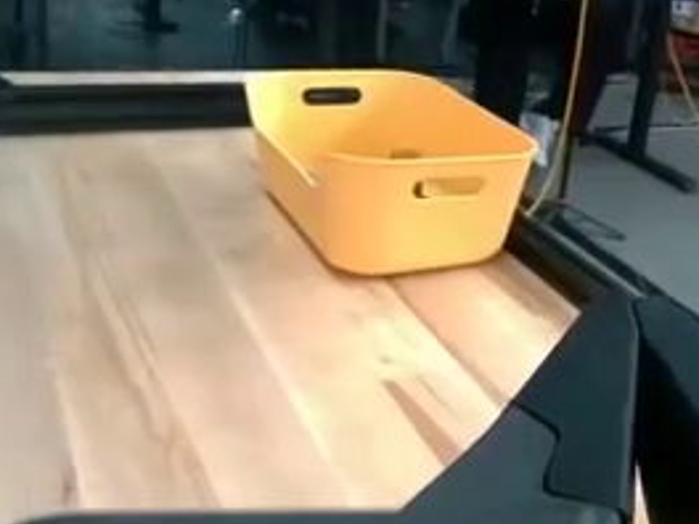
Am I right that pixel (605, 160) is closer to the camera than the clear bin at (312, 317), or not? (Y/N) I can't find the clear bin in this picture.
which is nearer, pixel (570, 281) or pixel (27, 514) pixel (27, 514)
